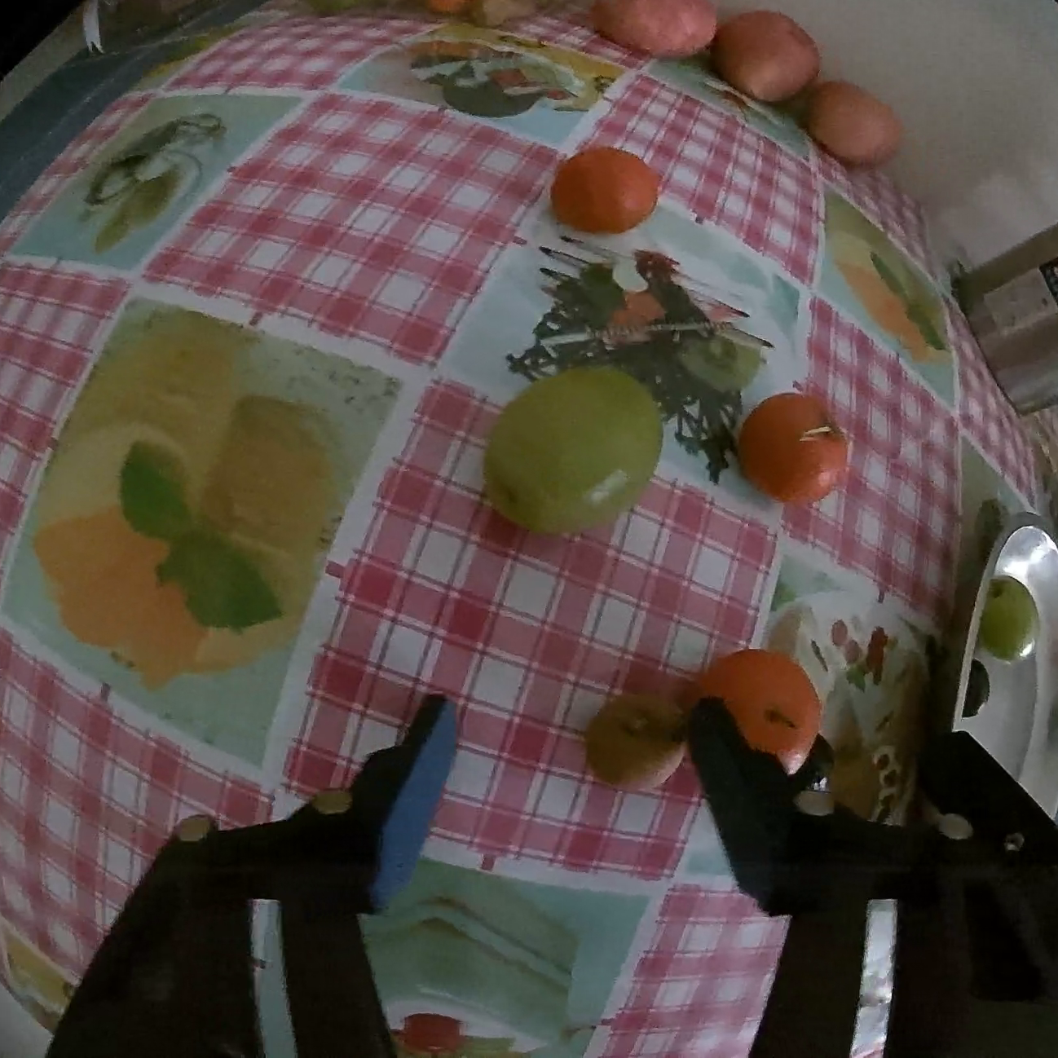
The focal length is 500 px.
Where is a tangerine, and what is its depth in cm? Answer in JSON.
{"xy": [602, 191], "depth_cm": 12.9}
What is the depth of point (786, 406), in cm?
13.8
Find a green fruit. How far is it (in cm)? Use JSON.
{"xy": [575, 445], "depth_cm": 10.7}
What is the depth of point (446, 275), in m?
0.14
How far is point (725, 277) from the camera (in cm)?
16.8
